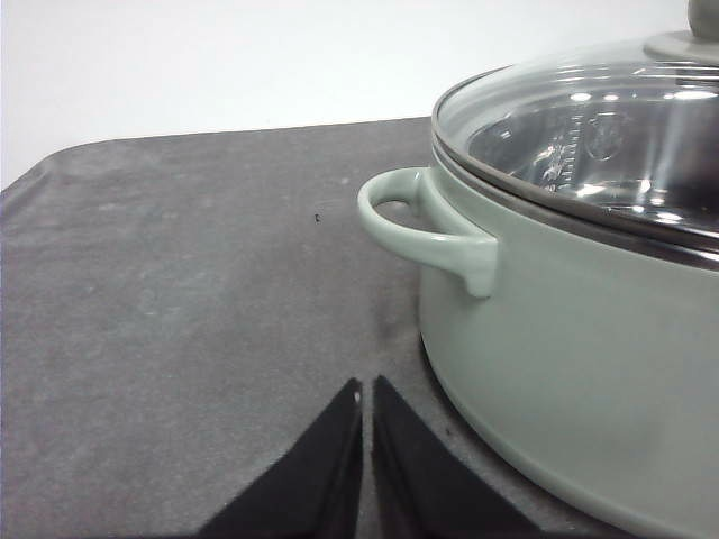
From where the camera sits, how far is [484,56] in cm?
69.3

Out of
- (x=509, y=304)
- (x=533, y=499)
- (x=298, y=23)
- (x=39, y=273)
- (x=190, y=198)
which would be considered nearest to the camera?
(x=509, y=304)

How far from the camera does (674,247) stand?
0.14m

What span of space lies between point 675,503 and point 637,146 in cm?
23.5

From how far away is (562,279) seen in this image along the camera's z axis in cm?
16.1

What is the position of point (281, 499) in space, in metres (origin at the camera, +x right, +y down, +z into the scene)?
(-0.014, 0.034, 0.076)

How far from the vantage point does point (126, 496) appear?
0.800 ft

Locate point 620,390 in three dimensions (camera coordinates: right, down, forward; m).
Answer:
(0.078, 0.039, 0.163)

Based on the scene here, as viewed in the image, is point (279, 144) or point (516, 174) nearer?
point (516, 174)

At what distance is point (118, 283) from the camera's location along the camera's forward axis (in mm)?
401

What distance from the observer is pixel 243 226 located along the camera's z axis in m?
0.47

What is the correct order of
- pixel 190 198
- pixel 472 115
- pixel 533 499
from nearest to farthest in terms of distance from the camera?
pixel 533 499 < pixel 472 115 < pixel 190 198

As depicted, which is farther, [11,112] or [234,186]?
[11,112]

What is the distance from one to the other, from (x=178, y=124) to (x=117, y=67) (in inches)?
3.76

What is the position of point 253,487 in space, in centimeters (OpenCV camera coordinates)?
(-1.9, 3.4, 7.9)

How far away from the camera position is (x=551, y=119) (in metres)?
0.31

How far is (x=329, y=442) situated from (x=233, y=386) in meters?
0.22

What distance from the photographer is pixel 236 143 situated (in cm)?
68.8

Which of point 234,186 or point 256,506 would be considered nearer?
point 256,506

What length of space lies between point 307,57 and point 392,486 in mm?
667

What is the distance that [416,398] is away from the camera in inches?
11.24

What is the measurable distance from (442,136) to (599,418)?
0.404 feet

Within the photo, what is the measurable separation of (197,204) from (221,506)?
1.147 ft
